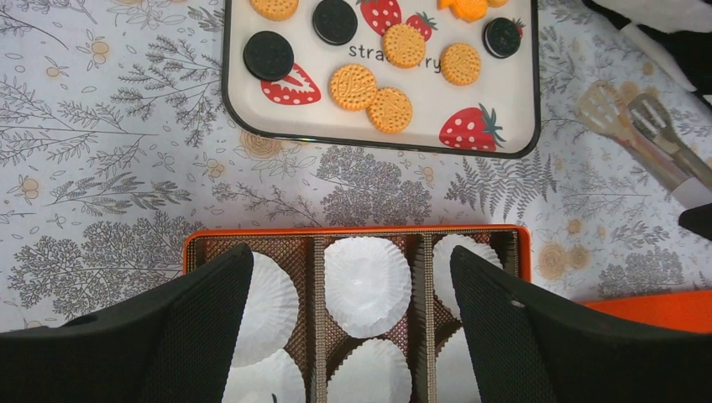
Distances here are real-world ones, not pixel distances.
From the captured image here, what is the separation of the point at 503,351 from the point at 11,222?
14.70 inches

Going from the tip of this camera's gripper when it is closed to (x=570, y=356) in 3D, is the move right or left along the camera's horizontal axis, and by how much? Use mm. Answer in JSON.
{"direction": "right", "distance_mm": 42}

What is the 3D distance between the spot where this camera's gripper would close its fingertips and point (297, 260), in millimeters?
205

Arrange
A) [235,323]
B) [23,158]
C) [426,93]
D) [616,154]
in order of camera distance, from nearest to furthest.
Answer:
[235,323] < [23,158] < [426,93] < [616,154]

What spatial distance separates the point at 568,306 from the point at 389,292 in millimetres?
291

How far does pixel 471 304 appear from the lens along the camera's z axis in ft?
0.402

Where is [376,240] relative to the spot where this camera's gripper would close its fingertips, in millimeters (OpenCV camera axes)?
(21, 16, 209)

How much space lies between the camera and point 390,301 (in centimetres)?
36.5

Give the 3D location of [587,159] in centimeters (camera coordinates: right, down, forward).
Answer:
(29.7, -5.9, 46.3)

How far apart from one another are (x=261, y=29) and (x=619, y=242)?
0.504 meters

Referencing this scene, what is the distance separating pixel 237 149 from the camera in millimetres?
342

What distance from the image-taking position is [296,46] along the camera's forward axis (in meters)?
0.360

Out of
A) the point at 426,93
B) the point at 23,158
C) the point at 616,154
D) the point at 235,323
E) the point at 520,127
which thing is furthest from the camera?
the point at 616,154

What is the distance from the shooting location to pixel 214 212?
0.333 metres

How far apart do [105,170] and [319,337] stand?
0.234 metres

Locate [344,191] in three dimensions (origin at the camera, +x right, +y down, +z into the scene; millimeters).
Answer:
(-13, -14, 369)

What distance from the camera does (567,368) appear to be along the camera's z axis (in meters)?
0.068

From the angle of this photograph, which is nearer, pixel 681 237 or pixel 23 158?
pixel 23 158

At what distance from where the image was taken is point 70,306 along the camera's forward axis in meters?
0.297

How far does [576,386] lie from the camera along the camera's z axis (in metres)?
0.065

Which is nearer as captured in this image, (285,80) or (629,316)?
(285,80)

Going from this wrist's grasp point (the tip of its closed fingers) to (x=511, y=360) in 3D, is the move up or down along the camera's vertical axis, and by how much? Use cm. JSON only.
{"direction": "down", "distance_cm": 2.1}

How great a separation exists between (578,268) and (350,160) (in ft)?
1.048

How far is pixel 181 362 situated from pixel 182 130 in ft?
0.947

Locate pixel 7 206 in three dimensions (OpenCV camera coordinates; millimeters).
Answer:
(-283, 1, 289)

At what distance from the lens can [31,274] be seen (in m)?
0.291

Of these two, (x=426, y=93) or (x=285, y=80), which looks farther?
(x=426, y=93)
